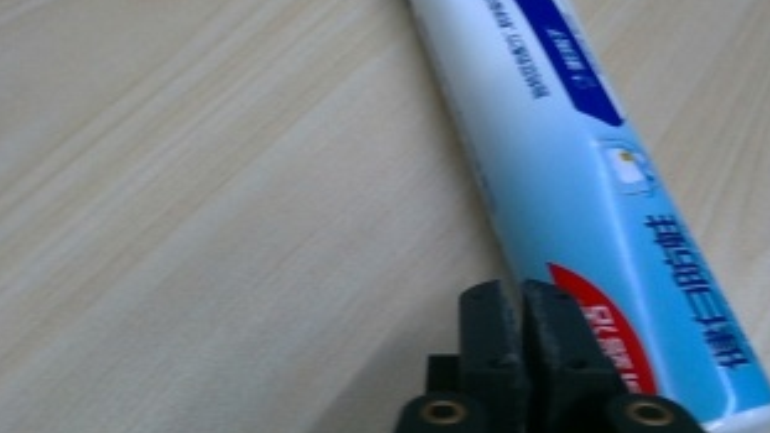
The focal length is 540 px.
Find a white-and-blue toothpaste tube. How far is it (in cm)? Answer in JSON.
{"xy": [590, 231], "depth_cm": 9.7}
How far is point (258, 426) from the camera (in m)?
0.112
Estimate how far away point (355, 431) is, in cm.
11.5
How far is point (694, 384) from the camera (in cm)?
8.4
